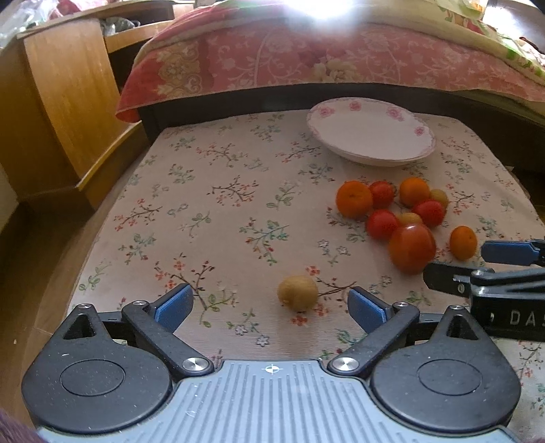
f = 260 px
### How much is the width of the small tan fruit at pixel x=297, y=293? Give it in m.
0.031 metres

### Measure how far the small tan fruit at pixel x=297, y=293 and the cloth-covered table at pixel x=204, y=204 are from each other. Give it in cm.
15.3 centimetres

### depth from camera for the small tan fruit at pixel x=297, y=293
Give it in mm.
181 millimetres

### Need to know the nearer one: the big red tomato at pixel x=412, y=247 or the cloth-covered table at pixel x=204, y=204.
the big red tomato

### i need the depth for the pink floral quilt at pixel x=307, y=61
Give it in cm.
34.3 centimetres

